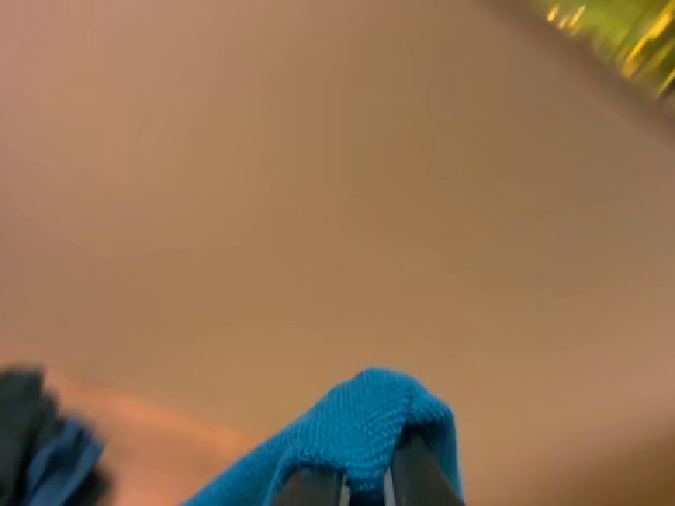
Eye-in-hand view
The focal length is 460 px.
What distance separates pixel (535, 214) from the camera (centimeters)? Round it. About 60 cm.
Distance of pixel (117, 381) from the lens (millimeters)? 762 mm from the camera.
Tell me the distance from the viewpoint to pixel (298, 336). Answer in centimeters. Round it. I'd say 71 cm.
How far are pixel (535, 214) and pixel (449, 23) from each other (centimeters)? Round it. About 27 cm, straight-line.
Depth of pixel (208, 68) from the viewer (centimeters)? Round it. Maybe 53 cm.
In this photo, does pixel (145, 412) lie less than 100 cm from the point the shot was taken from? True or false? True.
